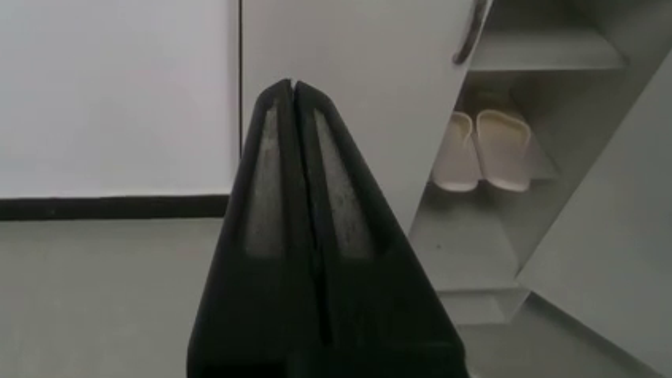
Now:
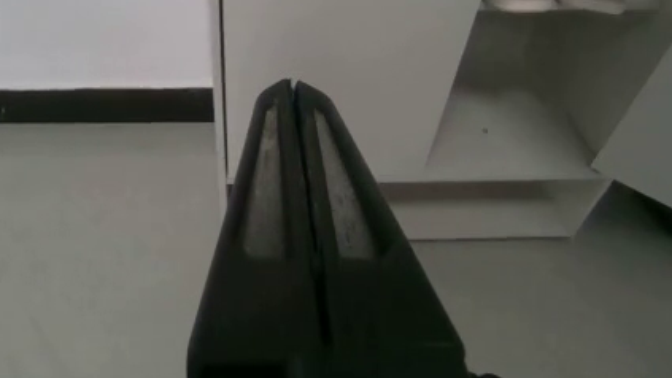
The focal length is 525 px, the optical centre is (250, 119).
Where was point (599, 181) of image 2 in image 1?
[521, 291]
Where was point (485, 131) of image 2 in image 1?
[437, 245]
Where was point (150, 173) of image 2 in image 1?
[177, 267]
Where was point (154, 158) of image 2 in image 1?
[180, 252]
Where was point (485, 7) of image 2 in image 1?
[430, 185]
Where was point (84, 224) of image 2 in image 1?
[129, 314]
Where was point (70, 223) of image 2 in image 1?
[117, 313]
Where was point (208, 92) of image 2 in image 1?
[222, 197]
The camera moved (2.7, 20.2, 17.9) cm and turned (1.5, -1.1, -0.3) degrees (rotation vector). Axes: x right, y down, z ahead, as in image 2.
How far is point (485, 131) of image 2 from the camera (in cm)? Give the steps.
In image 1: (437, 245)
Lens distortion: small
Corrected for the turn = (437, 245) rotated by (-1.5, 1.1, 0.3) degrees = (449, 262)
Shift in y = 262 − 131 = 131 px
Pixels from centre = 262 − 119 = 143 px
Depth = (focal length × move down − pixels from centre × move ahead) ÷ shift = (525 × 20.2 − 143 × 17.9) ÷ 131 = (10605 − 2559.7) ÷ 131 = 8045.3 ÷ 131 = 61.4 cm
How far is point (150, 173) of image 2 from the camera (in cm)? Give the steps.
In image 1: (177, 267)
Lens distortion: small
Corrected for the turn = (177, 267) rotated by (-1.5, 1.1, 0.3) degrees = (186, 281)
Shift in y = 281 − 173 = 108 px
Pixels from centre = 281 − 119 = 162 px
Depth = (focal length × move down − pixels from centre × move ahead) ÷ shift = (525 × 20.2 − 162 × 17.9) ÷ 108 = (10605 − 2899.8) ÷ 108 = 7705.2 ÷ 108 = 71.3 cm
